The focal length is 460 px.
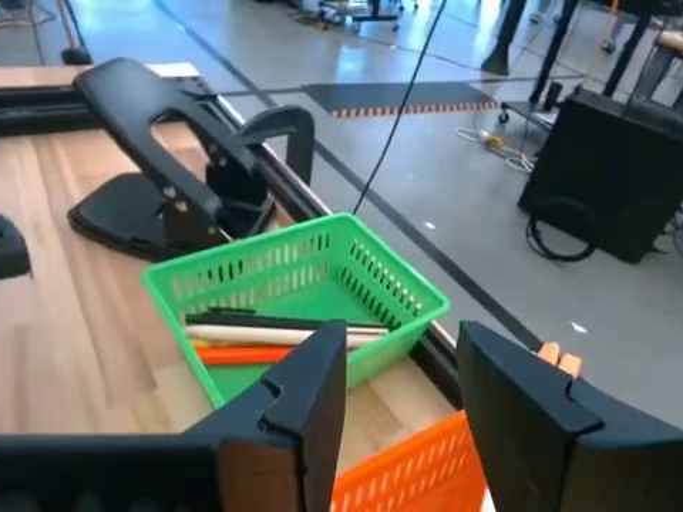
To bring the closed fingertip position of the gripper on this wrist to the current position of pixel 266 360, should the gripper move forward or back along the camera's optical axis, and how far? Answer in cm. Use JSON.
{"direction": "forward", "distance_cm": 18.7}

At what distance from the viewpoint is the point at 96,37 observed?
3125mm

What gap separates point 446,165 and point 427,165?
111 millimetres

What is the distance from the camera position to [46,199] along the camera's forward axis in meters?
0.398

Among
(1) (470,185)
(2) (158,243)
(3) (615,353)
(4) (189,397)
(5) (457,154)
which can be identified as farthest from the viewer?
(5) (457,154)

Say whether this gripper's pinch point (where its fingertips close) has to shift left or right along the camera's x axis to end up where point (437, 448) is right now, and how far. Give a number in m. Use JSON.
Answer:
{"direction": "right", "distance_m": 0.032}

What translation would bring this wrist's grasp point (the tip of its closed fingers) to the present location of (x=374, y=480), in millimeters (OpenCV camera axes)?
(-1, 81, 98)

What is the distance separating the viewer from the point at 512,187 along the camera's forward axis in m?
2.358

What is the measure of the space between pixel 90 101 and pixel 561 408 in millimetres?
335

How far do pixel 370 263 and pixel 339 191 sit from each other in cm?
177.3

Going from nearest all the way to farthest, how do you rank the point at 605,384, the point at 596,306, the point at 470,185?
the point at 605,384 < the point at 596,306 < the point at 470,185

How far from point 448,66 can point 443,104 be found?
0.947 m

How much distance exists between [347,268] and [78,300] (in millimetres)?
186

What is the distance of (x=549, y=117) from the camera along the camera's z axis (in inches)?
112.15

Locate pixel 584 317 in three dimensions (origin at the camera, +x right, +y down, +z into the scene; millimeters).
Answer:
(886, 226, 1641)

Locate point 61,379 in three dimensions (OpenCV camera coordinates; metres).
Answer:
(-0.161, 0.071, 0.273)

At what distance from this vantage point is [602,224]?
6.294 ft

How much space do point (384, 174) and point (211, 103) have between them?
1.772m

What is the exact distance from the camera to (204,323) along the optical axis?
0.294 metres

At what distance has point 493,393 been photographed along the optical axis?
0.083 m

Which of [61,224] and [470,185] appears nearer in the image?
[61,224]

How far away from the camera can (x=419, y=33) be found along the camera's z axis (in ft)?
14.709

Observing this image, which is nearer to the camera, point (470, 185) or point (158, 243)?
point (158, 243)

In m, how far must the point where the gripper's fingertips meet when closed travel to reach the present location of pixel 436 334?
0.215

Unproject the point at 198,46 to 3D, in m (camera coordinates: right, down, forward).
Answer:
(-1.004, -1.480, 3.310)

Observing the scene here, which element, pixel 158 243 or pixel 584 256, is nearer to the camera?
pixel 158 243

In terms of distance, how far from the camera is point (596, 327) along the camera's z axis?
1611mm
